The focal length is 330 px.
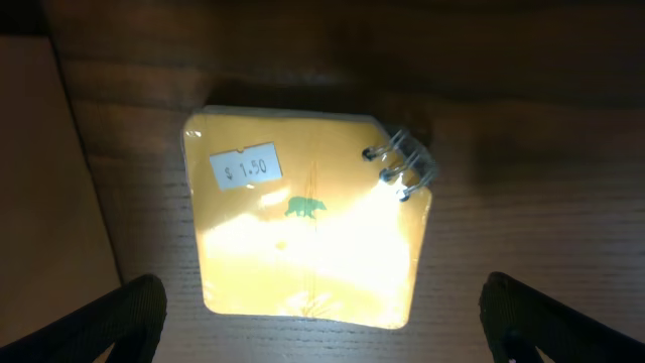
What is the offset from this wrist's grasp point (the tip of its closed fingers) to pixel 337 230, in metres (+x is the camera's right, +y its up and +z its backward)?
(0.006, 0.018, -0.013)

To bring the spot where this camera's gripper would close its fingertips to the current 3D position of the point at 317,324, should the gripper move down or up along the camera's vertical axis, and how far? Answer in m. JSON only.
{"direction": "down", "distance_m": 0.030}

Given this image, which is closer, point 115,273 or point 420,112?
point 420,112

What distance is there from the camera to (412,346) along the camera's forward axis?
149 millimetres

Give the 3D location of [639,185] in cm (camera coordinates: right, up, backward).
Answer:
(11.4, -0.2, -11.5)

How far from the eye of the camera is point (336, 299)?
12.0 centimetres

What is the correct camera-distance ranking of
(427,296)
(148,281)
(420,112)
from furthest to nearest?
(427,296), (420,112), (148,281)

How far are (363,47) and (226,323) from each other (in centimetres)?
13.0

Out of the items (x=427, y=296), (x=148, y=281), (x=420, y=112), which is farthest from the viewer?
(x=427, y=296)

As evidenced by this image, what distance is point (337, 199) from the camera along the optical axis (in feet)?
0.342

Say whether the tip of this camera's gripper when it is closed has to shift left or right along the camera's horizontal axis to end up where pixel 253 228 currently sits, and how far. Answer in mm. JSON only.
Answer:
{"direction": "left", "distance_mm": 22}

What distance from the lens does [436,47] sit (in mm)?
102

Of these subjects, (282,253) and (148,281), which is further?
(282,253)

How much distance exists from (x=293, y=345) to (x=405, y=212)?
0.092m

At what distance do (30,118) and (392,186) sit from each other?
0.367ft

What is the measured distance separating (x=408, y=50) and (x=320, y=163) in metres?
0.045

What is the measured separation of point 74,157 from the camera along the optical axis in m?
0.115

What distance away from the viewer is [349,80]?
106 mm

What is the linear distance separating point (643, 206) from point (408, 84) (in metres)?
0.099

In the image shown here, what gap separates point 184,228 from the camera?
0.131 meters

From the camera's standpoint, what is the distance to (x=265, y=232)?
110 millimetres

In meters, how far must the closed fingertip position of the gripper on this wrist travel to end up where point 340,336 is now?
0.066

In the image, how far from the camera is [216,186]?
0.348ft

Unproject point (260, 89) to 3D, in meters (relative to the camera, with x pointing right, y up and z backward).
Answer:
(-0.020, 0.030, -0.109)

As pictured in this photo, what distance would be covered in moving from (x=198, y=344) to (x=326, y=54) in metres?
0.142

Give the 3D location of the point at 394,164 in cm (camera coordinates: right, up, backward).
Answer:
(2.3, 0.5, -9.9)
